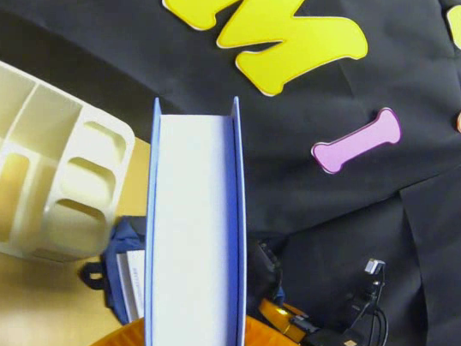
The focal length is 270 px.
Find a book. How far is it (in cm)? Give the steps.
Pixel: (194, 254)
Opposite edges: (144, 272), (244, 272)
Span in pixels = 244 − 144 = 100 px
Physical span ≈ 4.3 cm
Depth = focal length × physical span ÷ span in pixels = 270 × 4.3 ÷ 100 = 11.6 cm
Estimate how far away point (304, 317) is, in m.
0.380
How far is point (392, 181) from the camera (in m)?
0.828
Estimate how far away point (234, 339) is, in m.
0.101
